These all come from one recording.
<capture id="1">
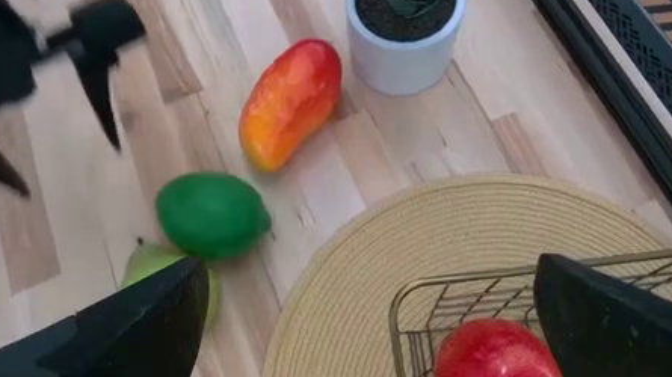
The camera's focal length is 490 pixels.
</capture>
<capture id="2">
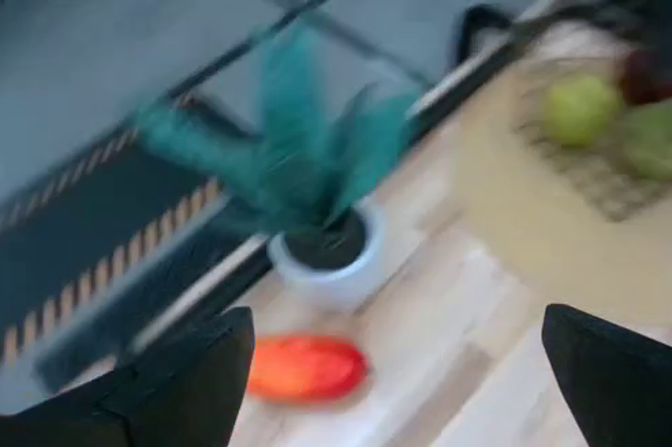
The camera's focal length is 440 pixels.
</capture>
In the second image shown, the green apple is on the right.
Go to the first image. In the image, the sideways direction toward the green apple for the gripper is left.
